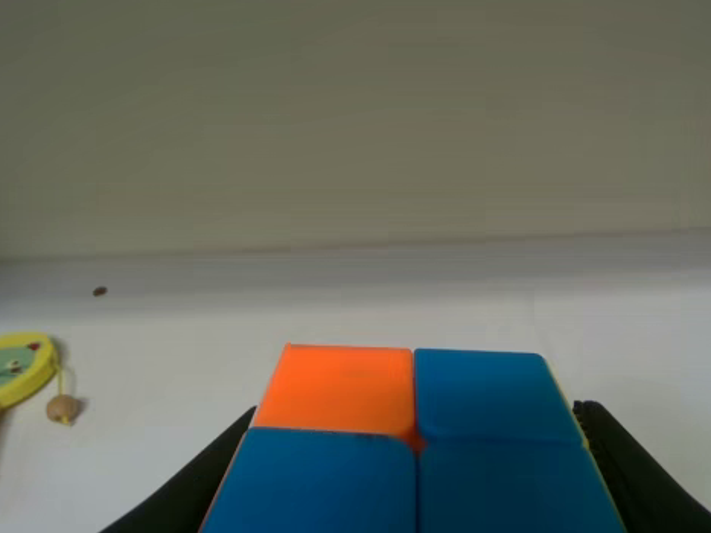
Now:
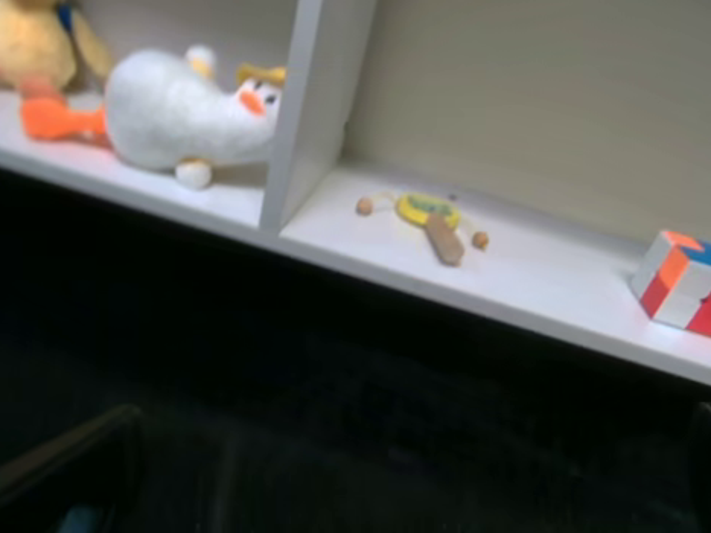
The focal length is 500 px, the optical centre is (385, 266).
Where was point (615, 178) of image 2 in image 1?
[326, 180]
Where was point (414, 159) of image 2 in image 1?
[40, 249]
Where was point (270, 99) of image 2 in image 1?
out of view
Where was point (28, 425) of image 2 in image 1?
out of view
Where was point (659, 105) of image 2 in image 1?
[326, 60]
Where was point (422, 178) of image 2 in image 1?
[59, 275]
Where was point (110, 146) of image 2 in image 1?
out of view
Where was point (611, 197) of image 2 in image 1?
[335, 204]
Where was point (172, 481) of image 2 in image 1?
out of view
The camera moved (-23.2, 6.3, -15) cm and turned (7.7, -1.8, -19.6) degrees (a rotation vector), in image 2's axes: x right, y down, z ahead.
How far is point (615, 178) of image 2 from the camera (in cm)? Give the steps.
In image 1: (326, 180)
Lens distortion: small
With the camera's turn undone = (326, 180) rotated by (-7.7, 1.8, 19.6) degrees = (363, 235)
Parallax in x = 363 − 615 = -252 px
Pixels from centre = 363 − 385 = -22 px
Depth = (focal length × move right − pixels from centre × move ahead) ÷ parallax = (500 × (-23.2) − (-22) × (-15)) ÷ (-252) = (-11600 − 330) ÷ (-252) = -11930 ÷ (-252) = 47.3 cm
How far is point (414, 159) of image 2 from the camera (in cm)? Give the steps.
In image 1: (40, 249)
Lens distortion: small
With the camera's turn undone = (40, 249) rotated by (-7.7, 1.8, 19.6) degrees = (80, 206)
Parallax in x = 80 − 414 = -334 px
Pixels from centre = 80 − 385 = -305 px
Depth = (focal length × move right − pixels from centre × move ahead) ÷ parallax = (500 × (-23.2) − (-305) × (-15)) ÷ (-334) = (-11600 − 4575) ÷ (-334) = -16175 ÷ (-334) = 48.4 cm
